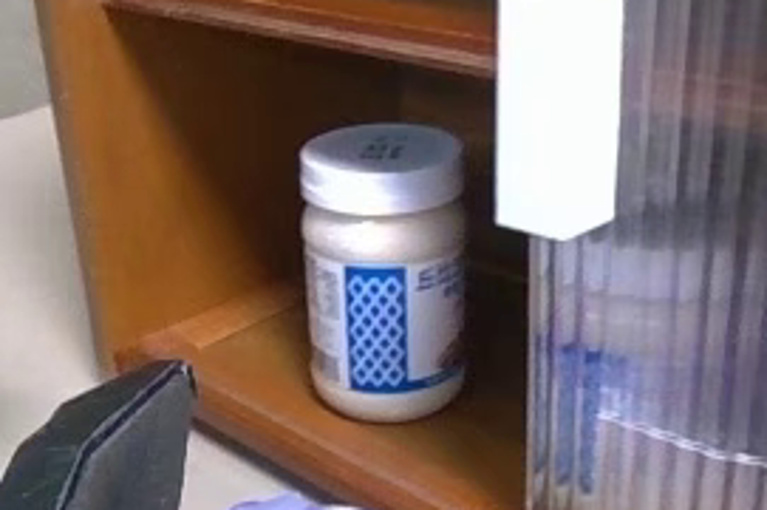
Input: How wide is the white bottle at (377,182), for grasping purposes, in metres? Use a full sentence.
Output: Width-wise, the white bottle at (377,182) comes in at 0.050 metres.
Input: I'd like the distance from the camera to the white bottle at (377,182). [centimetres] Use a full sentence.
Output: Along the camera's viewing axis, the white bottle at (377,182) is 33.9 centimetres out.
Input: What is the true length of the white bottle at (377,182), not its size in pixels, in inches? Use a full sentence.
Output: The estimated length of the white bottle at (377,182) is 3.9 inches.
